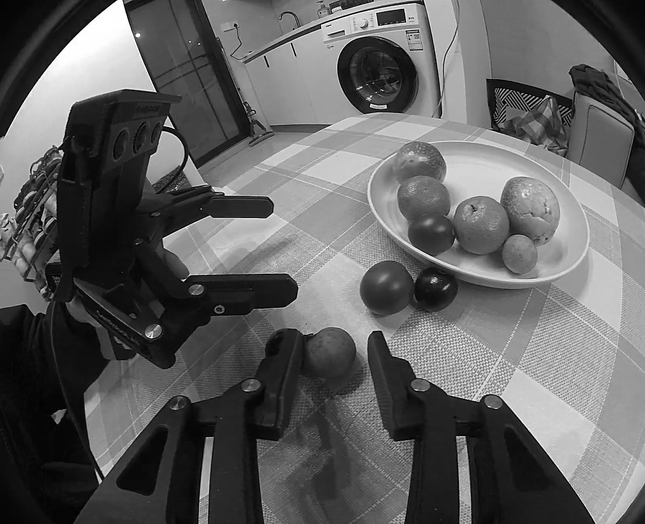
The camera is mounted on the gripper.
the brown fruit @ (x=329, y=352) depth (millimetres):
116
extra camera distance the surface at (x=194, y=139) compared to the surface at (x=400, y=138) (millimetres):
1384
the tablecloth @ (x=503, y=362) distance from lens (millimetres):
109
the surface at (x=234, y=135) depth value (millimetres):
1925
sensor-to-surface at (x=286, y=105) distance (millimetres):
1643
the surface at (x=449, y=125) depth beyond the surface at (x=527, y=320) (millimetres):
203
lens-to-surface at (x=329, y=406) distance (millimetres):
123
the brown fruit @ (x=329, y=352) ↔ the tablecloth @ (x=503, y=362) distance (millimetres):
98
